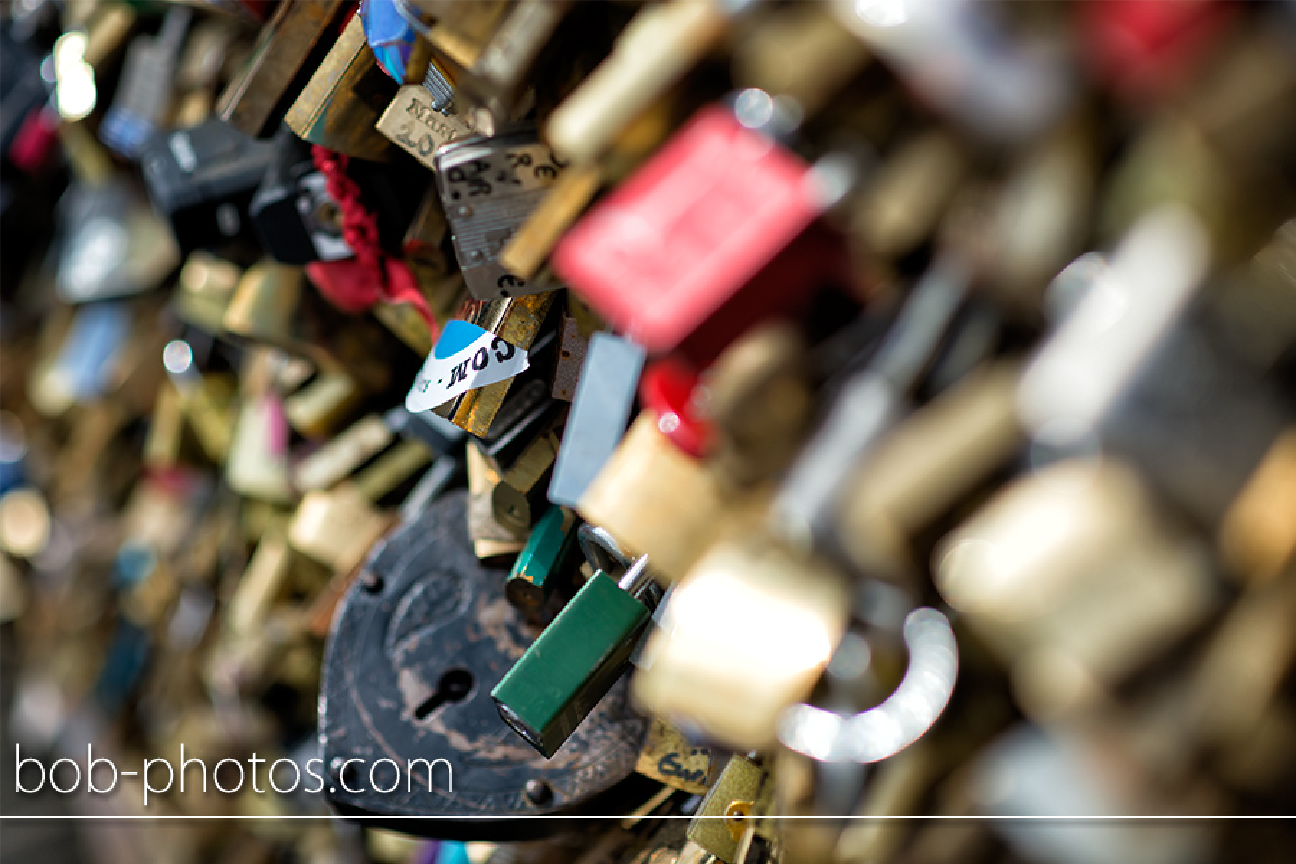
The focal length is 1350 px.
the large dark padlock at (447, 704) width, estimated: 0.095 m
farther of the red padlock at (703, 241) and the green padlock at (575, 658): the green padlock
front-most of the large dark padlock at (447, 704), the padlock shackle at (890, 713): the padlock shackle
